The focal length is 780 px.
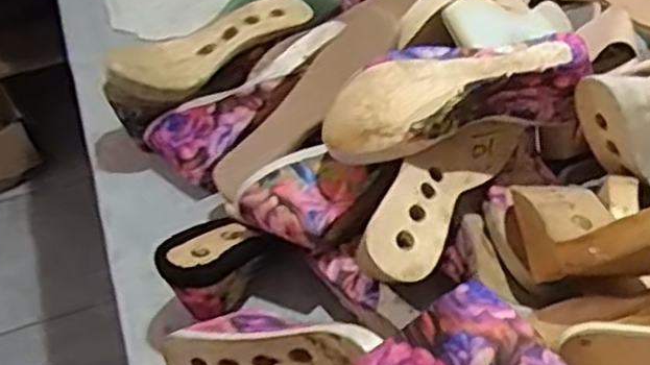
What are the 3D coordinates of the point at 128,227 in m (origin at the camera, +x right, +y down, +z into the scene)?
(-0.195, 0.046, 0.812)

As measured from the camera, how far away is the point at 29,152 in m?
1.94

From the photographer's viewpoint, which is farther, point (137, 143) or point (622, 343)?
point (137, 143)

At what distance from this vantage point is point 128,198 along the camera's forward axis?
2.836 ft

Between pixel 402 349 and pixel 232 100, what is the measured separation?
0.41 meters

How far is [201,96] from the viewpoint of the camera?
85.4cm

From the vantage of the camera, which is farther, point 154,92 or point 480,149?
point 154,92

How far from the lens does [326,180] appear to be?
2.314 feet

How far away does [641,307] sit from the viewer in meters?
0.47

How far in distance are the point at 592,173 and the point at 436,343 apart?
0.34 metres

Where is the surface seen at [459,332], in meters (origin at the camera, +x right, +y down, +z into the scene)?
(0.074, 0.082, 0.424)

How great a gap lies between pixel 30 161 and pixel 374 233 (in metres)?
1.52

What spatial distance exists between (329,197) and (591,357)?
12.07 inches

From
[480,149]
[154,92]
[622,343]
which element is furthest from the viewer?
[154,92]

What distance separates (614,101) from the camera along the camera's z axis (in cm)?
61.4

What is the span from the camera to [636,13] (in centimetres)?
79.9

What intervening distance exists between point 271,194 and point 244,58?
24.9cm

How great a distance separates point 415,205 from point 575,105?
171 millimetres

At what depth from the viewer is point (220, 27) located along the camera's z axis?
897mm

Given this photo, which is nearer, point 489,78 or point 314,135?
point 489,78

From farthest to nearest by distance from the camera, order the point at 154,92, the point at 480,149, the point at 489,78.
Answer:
the point at 154,92 > the point at 480,149 > the point at 489,78

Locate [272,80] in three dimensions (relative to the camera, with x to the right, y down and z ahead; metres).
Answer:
(-0.050, -0.100, 0.791)

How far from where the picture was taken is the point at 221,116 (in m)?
0.81
